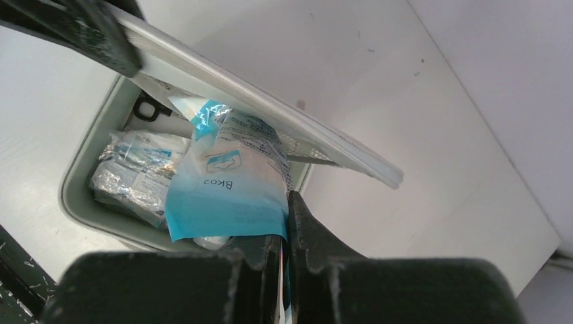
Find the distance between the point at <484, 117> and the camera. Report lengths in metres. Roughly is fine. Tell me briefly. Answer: Looks like 0.54 m.
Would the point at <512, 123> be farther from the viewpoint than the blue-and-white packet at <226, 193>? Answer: yes
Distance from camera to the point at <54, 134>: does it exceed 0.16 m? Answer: yes
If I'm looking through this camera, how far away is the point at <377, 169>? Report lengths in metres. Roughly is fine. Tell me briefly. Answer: Roughly 0.16 m.
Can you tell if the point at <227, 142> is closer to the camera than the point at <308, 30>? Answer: yes
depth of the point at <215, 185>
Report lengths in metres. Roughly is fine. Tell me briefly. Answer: Looks like 0.10 m.
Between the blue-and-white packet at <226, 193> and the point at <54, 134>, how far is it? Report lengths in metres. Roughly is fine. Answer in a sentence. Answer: My estimate is 0.40 m.
